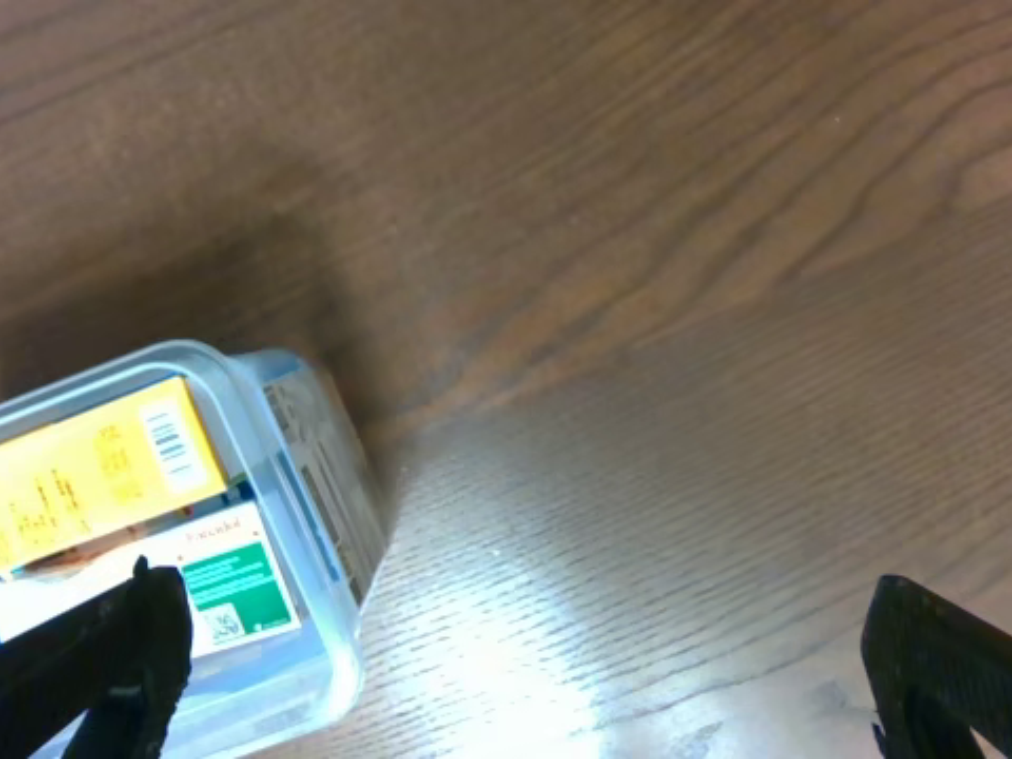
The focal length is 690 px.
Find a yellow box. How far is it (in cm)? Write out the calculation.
Position in the image: (117, 464)
Endpoints: (0, 446), (43, 558)
Size in the image = sqrt((43 - 0)^2 + (558 - 446)^2) = 120 px
Actual size ≈ 3.9 cm
Distance from the camera = focal length * actual size / size in the image = 690 * 3.9 / 120 = 22.4 cm
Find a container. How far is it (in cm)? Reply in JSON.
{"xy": [275, 686], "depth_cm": 25.6}
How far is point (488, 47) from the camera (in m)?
0.282
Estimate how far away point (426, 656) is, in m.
0.318
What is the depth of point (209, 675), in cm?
26.8
